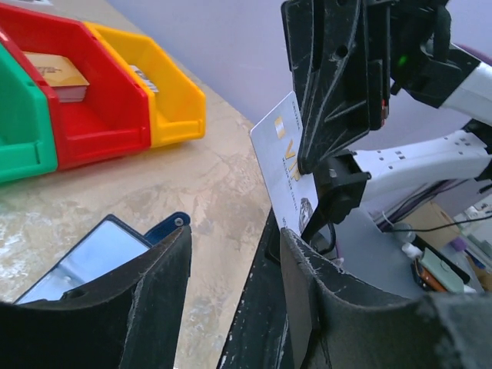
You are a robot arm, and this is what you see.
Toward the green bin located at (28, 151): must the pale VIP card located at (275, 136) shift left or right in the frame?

left

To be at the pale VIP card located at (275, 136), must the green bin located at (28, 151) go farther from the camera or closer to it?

closer

